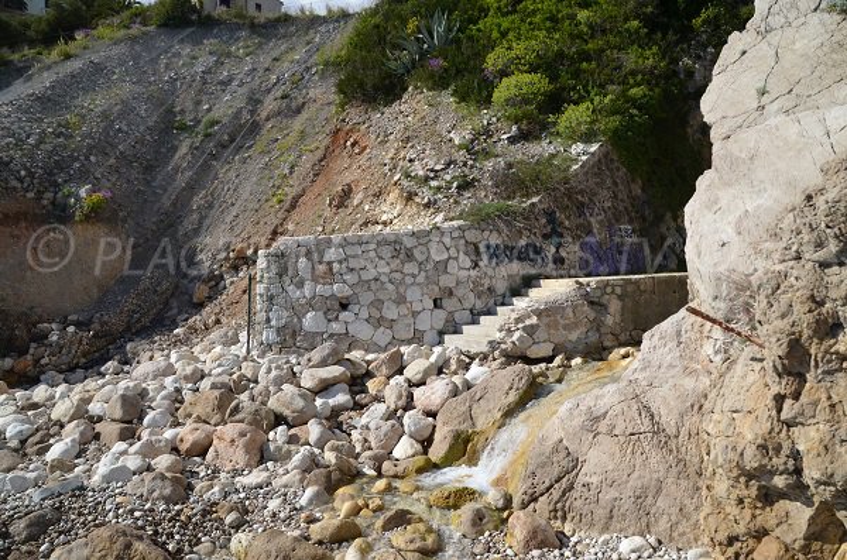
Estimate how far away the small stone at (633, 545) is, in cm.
530.9
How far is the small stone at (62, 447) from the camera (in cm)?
796.5
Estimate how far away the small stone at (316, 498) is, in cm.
660.9
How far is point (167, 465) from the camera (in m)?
7.309
